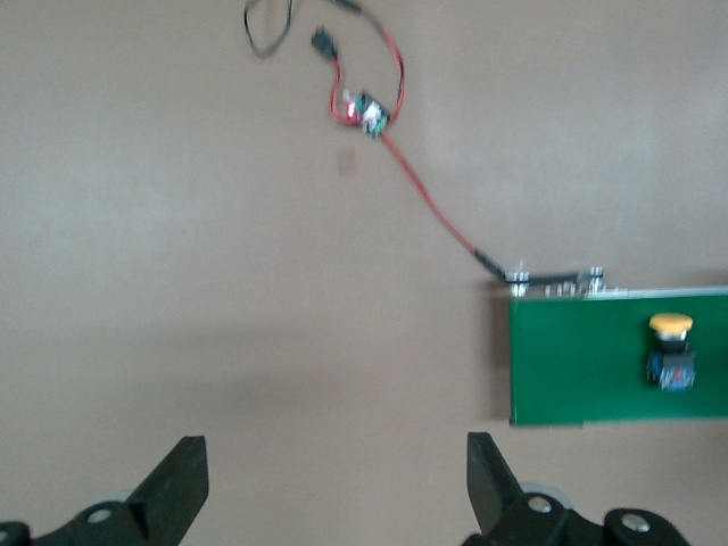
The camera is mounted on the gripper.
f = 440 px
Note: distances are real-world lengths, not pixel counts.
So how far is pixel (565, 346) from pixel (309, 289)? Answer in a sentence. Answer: My estimate is 31.9 cm.
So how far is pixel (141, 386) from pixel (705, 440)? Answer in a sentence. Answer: My estimate is 75.8 cm.
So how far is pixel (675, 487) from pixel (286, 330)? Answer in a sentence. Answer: My estimate is 55.7 cm.
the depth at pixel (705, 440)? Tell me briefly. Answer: Roughly 57.3 cm from the viewpoint.
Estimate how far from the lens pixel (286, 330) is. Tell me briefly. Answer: Roughly 58.7 cm from the viewpoint.
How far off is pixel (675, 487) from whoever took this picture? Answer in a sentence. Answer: That's 58.0 cm.
